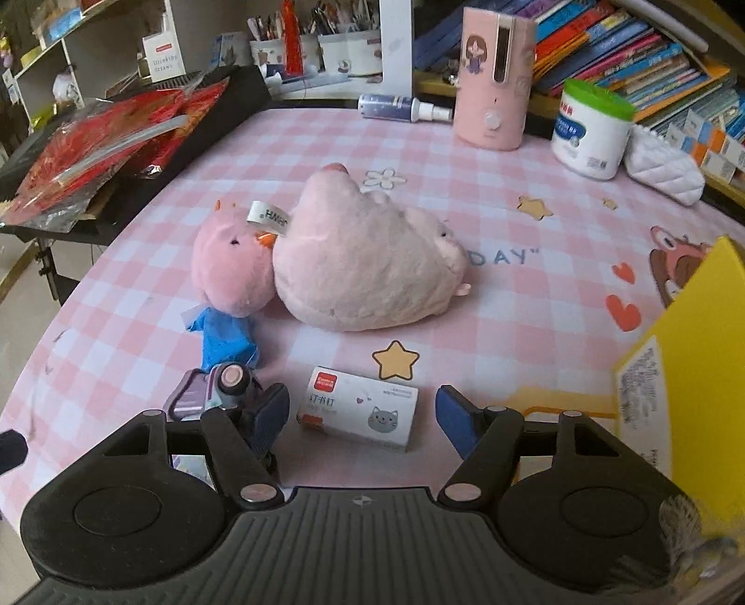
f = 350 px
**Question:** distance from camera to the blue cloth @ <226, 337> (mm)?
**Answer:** It's 181 mm away.

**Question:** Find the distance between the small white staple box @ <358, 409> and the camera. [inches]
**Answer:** Close to 6 in.

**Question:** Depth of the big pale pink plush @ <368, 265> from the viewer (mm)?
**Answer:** I'd estimate 158 mm.

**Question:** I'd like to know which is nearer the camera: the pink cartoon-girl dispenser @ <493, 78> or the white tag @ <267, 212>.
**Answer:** The white tag sits closer.

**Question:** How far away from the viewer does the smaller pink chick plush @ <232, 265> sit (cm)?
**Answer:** 17 cm from the camera.

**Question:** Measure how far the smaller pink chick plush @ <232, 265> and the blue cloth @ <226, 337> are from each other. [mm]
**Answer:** It's about 40 mm.

